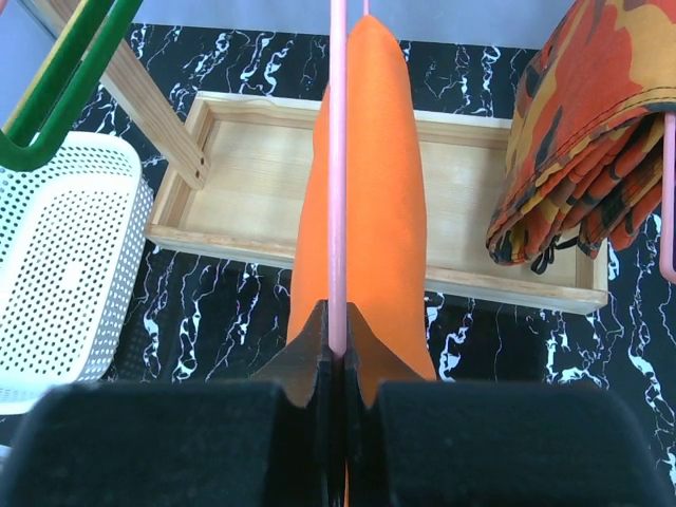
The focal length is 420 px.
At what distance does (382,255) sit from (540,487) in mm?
159

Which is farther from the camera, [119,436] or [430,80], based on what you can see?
[430,80]

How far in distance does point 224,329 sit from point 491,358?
0.33 m

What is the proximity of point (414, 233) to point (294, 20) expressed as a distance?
0.62 meters

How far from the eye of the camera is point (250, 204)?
0.59 metres

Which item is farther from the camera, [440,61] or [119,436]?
[440,61]

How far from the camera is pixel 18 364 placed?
53.9 centimetres

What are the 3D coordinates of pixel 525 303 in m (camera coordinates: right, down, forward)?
(0.222, 0.055, 0.500)

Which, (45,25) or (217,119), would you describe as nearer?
(217,119)

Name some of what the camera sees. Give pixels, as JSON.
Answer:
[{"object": "hanger", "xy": [337, 158]}]

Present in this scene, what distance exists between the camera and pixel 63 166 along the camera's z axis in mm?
606

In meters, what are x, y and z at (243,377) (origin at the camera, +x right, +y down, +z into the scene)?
(-0.122, 0.148, 0.511)

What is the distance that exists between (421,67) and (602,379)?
508 millimetres

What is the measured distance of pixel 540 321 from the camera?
0.50 meters

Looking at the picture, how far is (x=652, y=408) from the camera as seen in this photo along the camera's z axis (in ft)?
1.49

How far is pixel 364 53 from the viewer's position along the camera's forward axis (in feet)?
0.77

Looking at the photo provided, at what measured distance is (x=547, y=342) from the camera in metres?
0.49

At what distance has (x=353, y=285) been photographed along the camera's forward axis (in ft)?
0.59
